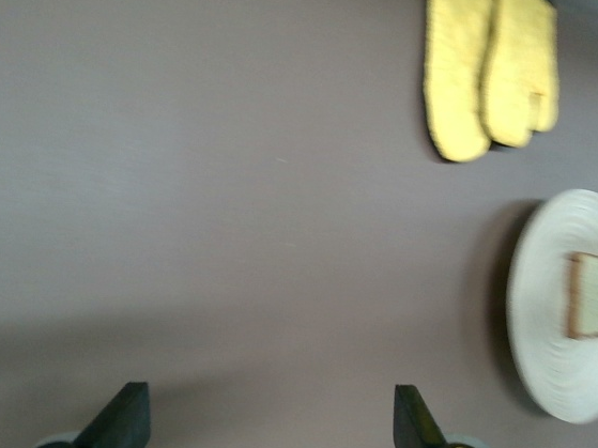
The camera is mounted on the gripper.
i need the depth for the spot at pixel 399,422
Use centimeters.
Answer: 13.9 centimetres
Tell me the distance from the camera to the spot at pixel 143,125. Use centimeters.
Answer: 31.5 centimetres
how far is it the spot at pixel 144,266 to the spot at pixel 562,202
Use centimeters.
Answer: 48.8 centimetres
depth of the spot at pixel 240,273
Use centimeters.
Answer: 34.6 centimetres
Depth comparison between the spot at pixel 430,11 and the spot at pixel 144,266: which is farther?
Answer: the spot at pixel 430,11
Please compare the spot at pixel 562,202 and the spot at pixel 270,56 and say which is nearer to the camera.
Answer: the spot at pixel 270,56
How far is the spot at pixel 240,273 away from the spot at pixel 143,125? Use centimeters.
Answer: 13.8 centimetres
